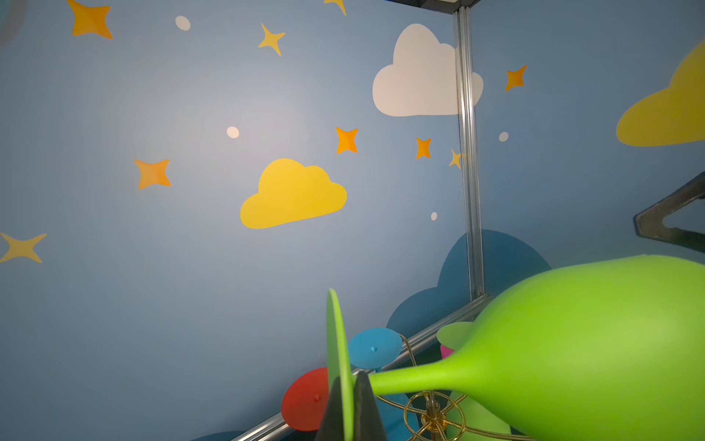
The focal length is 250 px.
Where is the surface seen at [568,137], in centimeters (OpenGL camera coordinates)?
(52.8, 24.1, -59.0)

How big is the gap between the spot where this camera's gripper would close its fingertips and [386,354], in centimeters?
22.4

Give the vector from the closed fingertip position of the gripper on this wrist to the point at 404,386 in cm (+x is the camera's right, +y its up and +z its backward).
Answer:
(2.3, 0.0, -0.2)

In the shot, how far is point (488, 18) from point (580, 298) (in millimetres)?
874

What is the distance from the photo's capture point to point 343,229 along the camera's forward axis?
2.043 ft

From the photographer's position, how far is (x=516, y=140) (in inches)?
26.91

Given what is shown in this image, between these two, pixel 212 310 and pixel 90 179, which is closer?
pixel 90 179

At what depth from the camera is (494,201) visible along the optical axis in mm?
775

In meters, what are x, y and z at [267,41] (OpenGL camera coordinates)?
(-0.156, 0.375, -0.488)

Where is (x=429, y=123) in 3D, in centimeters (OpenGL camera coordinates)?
(24.1, 33.0, -71.9)

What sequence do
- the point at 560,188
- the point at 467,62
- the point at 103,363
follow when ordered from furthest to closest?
the point at 467,62 > the point at 560,188 > the point at 103,363

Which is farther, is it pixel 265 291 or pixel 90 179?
pixel 265 291

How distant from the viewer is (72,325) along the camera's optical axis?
0.40 metres

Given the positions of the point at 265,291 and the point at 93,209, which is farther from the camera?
the point at 265,291

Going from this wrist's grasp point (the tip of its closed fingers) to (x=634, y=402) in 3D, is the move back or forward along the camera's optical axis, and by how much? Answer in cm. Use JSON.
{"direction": "back", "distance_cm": 2.2}

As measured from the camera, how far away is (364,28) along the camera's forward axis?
1.913 ft

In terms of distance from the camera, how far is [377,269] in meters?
0.69

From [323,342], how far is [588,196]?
2.352ft

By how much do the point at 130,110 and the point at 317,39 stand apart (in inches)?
14.88

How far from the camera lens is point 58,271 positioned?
383 millimetres

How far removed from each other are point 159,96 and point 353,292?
541 mm

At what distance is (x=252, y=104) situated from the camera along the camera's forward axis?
0.49m

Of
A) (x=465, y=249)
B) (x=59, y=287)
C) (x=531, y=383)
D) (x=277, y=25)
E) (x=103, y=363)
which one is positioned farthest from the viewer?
(x=465, y=249)

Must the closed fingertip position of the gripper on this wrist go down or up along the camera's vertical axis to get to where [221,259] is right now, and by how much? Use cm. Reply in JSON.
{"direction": "up", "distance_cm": 2.5}

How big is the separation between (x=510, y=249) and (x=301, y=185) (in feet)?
2.18

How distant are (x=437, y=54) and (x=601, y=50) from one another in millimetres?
350

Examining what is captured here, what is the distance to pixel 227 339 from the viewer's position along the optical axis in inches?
20.31
